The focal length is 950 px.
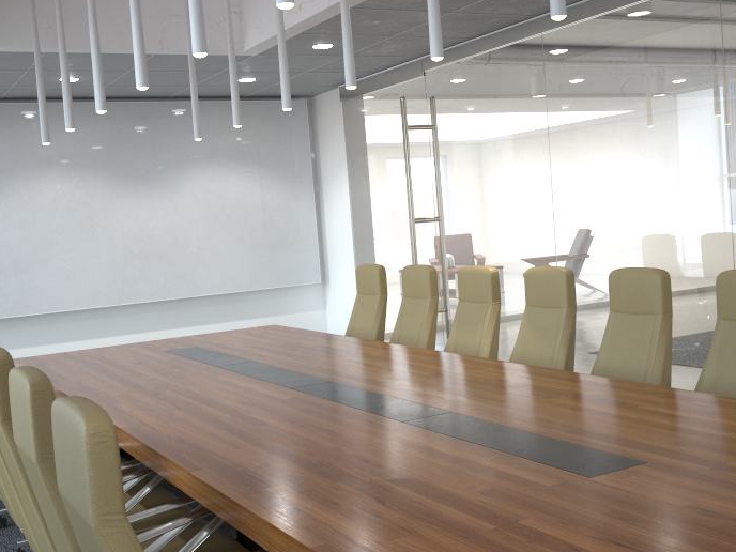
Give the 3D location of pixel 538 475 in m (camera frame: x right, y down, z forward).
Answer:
(0.58, 0.68, 3.21)

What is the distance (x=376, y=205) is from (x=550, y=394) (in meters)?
7.20

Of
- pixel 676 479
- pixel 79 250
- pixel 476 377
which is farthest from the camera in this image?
pixel 79 250

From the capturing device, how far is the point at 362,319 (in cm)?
824

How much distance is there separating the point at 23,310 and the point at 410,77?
5.22m

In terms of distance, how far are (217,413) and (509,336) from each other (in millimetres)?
5194

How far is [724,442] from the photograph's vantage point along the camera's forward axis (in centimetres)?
345

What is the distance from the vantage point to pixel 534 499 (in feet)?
9.71

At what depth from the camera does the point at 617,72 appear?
7.81m

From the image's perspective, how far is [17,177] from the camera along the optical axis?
11002 mm

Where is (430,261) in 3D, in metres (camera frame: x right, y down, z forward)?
(0.70, -0.16, 10.62)

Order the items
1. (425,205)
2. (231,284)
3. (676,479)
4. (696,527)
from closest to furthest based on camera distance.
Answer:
(696,527), (676,479), (425,205), (231,284)

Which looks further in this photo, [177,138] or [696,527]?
[177,138]

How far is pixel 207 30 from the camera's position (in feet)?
29.4

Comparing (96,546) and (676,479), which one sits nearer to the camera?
(96,546)

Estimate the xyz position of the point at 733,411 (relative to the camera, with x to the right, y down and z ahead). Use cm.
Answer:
(151, 56, 392)

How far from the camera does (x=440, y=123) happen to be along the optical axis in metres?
10.2

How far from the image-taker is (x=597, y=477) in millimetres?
3134

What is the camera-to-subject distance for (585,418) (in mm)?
3993

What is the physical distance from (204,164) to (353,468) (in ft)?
29.8

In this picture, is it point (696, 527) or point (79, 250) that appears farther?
point (79, 250)

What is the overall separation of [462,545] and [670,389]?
2193 mm

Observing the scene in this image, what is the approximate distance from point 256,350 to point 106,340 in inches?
208
